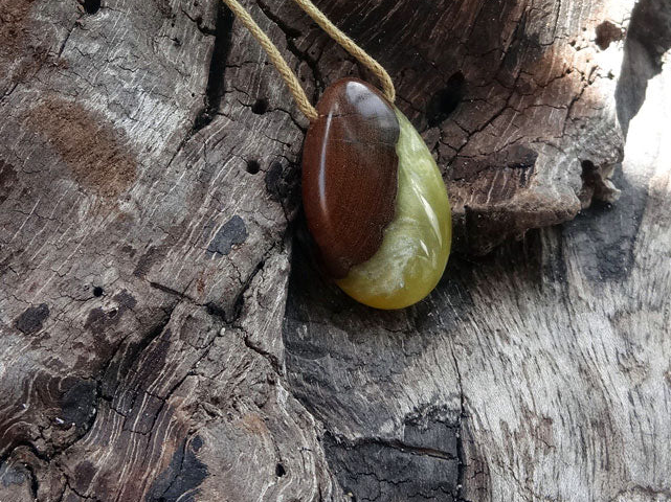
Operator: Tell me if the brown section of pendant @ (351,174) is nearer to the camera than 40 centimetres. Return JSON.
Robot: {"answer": true}
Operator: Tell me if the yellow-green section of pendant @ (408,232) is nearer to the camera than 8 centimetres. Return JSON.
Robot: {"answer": false}
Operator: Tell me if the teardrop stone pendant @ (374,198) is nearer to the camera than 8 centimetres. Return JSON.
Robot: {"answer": false}
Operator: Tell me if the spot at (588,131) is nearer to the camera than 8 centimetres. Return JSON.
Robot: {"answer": false}
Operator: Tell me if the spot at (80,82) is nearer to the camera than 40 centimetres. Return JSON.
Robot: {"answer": true}
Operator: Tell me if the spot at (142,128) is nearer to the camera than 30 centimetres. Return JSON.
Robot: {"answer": true}
